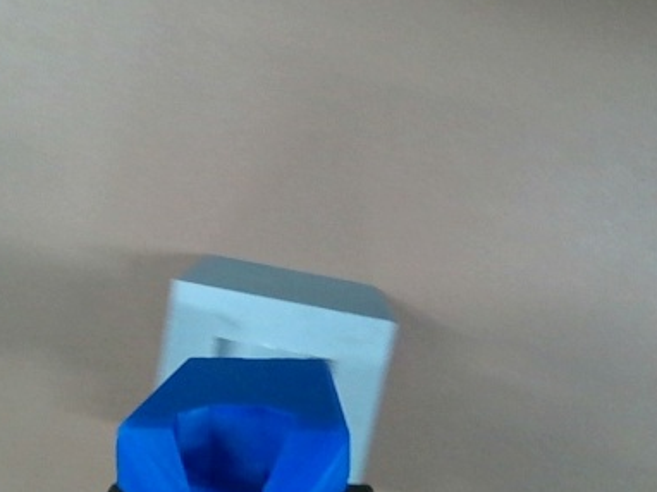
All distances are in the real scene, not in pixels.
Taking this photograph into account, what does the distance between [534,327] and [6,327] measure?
0.278m

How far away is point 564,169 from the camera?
34.4 cm

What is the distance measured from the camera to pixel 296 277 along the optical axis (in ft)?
1.057

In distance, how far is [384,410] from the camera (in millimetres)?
355

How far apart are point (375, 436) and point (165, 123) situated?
0.648ft

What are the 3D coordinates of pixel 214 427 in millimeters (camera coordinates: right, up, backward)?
(-25, -40, -142)

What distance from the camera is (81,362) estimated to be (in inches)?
13.47

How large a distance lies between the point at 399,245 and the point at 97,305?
160 millimetres

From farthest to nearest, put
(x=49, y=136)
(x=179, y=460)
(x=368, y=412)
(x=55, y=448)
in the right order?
(x=55, y=448), (x=49, y=136), (x=368, y=412), (x=179, y=460)

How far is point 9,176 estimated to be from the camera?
328 millimetres

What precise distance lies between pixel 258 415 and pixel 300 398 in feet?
0.050

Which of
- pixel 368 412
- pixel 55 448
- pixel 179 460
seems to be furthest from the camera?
pixel 55 448

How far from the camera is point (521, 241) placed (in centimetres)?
34.7

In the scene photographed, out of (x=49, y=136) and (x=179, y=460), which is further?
(x=49, y=136)

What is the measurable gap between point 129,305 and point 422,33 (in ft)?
0.659

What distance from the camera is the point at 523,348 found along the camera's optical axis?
0.355 m

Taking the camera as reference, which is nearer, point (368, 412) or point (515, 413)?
point (368, 412)

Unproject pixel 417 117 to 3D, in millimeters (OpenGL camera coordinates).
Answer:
(44, 63, -336)

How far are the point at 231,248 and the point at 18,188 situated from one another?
112mm

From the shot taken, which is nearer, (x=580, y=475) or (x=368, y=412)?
(x=368, y=412)

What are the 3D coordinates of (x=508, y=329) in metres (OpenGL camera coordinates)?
(0.094, -0.044, -0.353)

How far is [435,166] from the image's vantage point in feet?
1.115

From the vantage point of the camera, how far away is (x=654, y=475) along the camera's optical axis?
1.211ft
